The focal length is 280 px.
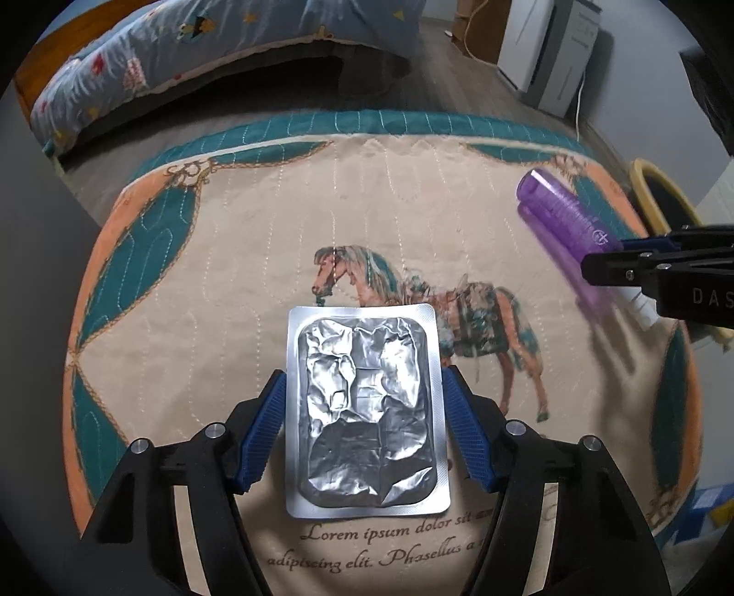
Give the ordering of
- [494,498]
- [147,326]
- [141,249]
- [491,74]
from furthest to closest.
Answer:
[491,74] > [141,249] > [147,326] > [494,498]

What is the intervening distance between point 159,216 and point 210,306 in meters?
0.099

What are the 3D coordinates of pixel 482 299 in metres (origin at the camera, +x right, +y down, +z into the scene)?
(0.061, -0.002, 0.143)

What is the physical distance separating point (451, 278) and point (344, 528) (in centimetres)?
13.6

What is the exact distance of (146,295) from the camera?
13.8cm

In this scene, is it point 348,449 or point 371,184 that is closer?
point 348,449

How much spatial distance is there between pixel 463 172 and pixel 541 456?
184 millimetres

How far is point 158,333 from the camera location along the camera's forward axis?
0.421 feet

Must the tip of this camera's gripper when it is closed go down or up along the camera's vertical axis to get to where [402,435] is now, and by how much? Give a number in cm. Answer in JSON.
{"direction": "down", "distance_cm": 1.9}

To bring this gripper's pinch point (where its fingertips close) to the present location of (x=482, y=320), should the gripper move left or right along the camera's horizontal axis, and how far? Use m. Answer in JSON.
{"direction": "right", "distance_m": 0.060}

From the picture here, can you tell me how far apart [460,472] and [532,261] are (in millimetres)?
129

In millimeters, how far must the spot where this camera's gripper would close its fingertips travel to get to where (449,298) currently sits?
58

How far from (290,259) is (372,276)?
4.6 cm

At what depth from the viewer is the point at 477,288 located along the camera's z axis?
0.146m

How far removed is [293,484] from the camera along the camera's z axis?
3.76 inches

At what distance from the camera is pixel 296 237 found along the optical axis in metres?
0.157

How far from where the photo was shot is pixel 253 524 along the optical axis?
0.091 meters

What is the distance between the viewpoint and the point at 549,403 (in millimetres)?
118

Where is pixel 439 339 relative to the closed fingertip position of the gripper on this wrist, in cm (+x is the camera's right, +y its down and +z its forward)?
(3.5, -1.7, 0.4)

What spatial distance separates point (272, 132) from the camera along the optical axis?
0.186 meters

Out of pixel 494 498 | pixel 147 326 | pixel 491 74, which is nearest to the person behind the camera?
pixel 494 498

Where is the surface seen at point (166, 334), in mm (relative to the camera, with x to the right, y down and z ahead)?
(-113, 18, 129)

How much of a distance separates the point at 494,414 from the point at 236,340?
4.67 inches

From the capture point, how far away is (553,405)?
0.385ft

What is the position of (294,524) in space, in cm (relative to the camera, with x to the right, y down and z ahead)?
(-3.2, 9.8, 9.3)

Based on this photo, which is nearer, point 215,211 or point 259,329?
point 259,329

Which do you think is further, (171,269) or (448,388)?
(171,269)
